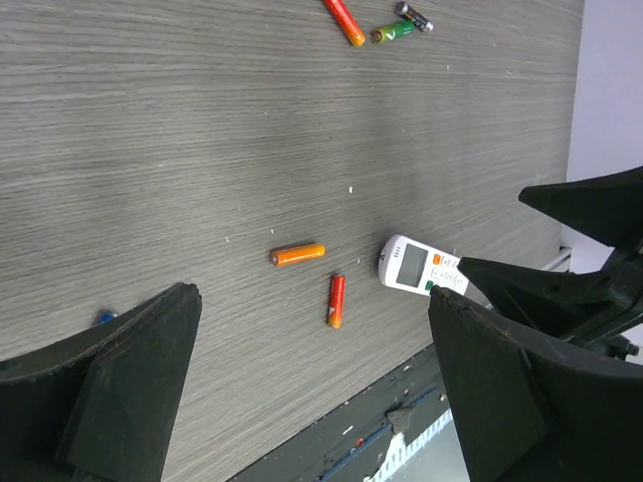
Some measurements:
The distance between the lens and point (161, 368) is 0.113m.
Point (569, 314) and point (424, 365) are 0.230m apart.
Along the camera's viewing axis, point (401, 417) is 0.410m out.
Relative to the camera, point (372, 465) sits at a depth of 0.396m.
The estimated depth of point (28, 365) from the camera is 0.074m.
The picture puts point (569, 314) at a depth of 0.228m.
Between point (424, 365) and point (219, 56), the greater distance from the camera belongs to point (424, 365).
